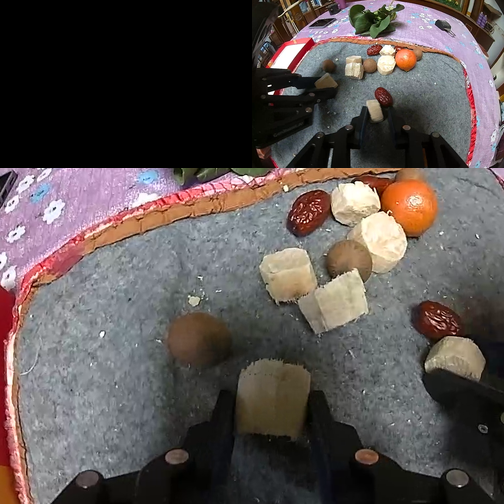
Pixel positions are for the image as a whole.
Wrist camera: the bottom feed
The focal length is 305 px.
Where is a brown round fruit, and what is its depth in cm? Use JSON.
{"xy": [198, 338], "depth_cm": 12.1}
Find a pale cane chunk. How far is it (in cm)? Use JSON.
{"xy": [273, 404], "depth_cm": 10.3}
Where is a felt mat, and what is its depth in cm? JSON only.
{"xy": [102, 382], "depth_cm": 12.8}
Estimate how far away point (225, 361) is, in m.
0.14
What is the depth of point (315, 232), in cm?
16.3
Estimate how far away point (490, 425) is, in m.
0.09
